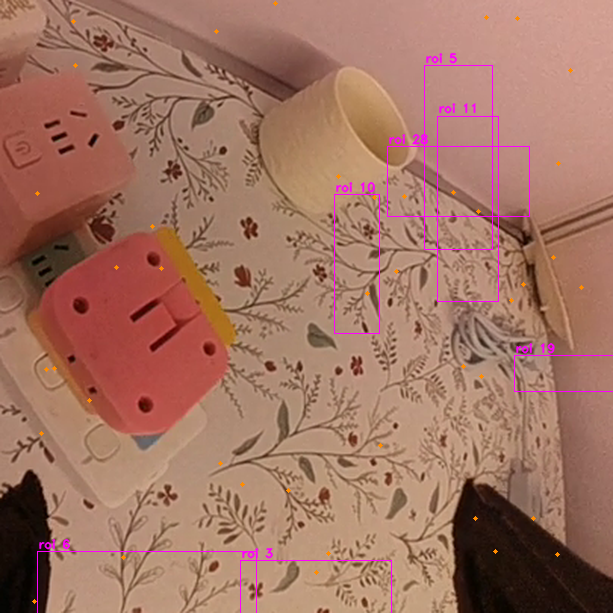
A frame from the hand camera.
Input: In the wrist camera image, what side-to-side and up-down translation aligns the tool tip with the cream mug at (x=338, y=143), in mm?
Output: right: 62; up: 6
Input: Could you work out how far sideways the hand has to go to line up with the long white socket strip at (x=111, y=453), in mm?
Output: left: 67
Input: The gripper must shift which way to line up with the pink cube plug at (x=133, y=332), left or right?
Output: left
